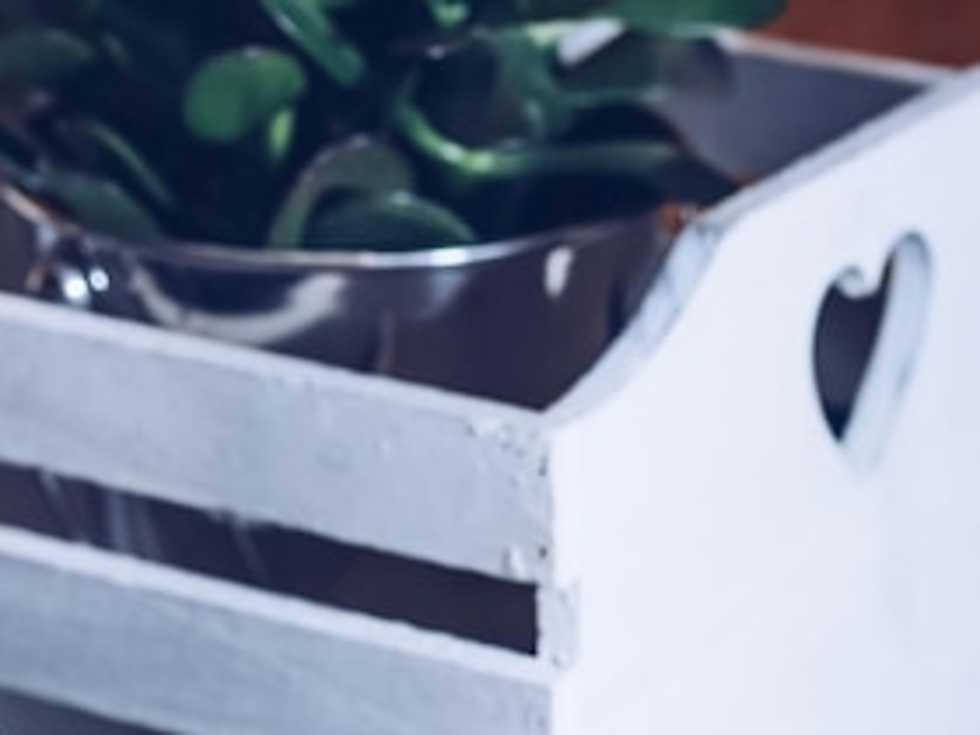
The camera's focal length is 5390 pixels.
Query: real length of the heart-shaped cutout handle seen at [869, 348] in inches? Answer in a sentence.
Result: Taking its longest dimension, the heart-shaped cutout handle seen at [869, 348] measures about 1.6 inches.
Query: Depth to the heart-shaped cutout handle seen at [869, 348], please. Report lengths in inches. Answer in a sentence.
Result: The heart-shaped cutout handle seen at [869, 348] appears at a camera distance of 39.2 inches.
